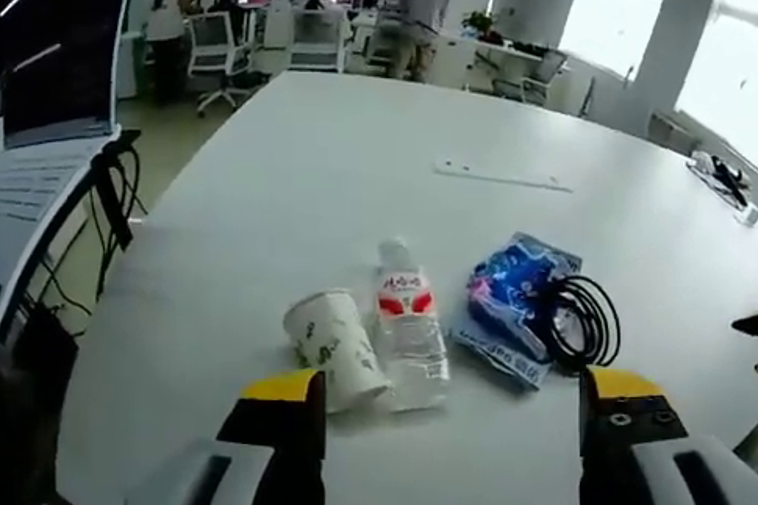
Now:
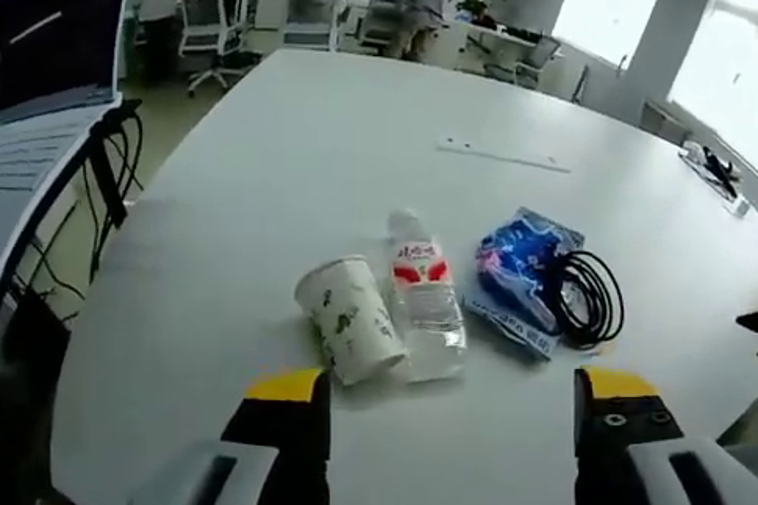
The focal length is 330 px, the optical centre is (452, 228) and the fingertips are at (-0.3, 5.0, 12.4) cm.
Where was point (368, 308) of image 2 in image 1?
[349, 341]
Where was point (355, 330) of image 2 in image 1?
[336, 362]
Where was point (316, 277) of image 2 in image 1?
[301, 309]
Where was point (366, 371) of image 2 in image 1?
[348, 401]
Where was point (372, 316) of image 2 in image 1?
[354, 349]
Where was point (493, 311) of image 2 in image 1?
[481, 342]
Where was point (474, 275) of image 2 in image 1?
[464, 305]
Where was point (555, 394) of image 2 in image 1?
[545, 421]
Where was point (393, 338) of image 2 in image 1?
[374, 370]
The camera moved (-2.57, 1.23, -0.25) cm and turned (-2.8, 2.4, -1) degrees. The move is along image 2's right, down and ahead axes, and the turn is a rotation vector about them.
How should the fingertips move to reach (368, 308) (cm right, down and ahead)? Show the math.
Same point in image 1: (349, 341)
Lens distortion: too large to triangulate
Estimated depth ≈ 22.4 cm
Right of the camera ≈ -6.0 cm
Down from the camera ≈ 5.7 cm
Offset = (right, down, depth) - fingertips = (-6.0, 5.7, 22.4) - (-0.3, 5.0, 12.4) = (-5.7, 0.7, 10.0) cm
Between the fingers? no
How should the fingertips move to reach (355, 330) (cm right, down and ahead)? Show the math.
Same point in image 1: (336, 362)
Lens distortion: too large to triangulate
Estimated depth ≈ 21.3 cm
Right of the camera ≈ -6.7 cm
Down from the camera ≈ 7.0 cm
Offset = (right, down, depth) - fingertips = (-6.7, 7.0, 21.3) - (-0.3, 5.0, 12.4) = (-6.4, 2.0, 8.9) cm
Between the fingers? no
